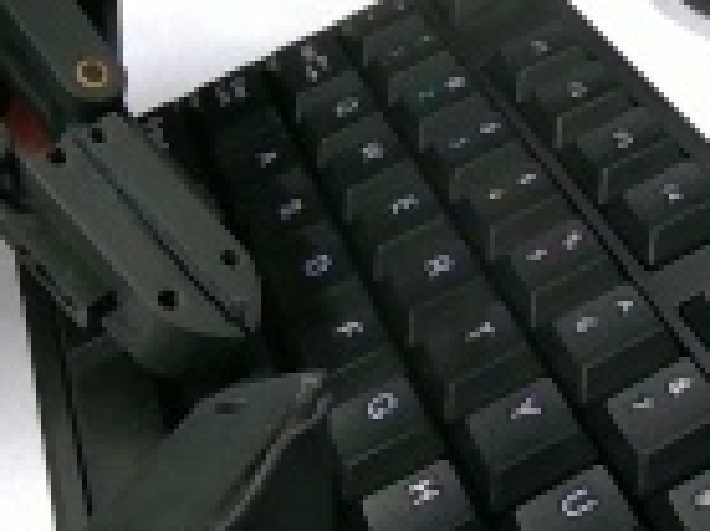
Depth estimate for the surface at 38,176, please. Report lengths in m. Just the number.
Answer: 0.180
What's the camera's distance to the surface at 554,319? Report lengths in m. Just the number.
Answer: 0.178
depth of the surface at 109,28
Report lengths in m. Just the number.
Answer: 0.206
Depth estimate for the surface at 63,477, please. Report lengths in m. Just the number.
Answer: 0.195
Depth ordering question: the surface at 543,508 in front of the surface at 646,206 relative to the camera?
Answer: Yes
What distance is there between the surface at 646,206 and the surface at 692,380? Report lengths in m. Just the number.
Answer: 0.038
